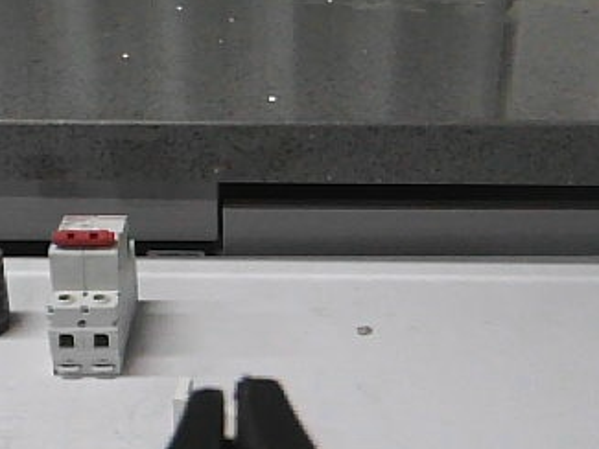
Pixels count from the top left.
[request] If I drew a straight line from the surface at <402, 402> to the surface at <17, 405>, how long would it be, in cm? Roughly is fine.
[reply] approximately 19 cm
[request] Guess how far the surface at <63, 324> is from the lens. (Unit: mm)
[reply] approximately 445 mm
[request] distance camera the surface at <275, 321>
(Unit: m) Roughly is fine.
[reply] approximately 0.51 m
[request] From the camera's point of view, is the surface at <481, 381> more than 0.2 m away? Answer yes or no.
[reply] yes
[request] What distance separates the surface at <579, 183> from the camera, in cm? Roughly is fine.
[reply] approximately 56 cm
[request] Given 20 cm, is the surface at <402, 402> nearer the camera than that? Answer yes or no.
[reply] no
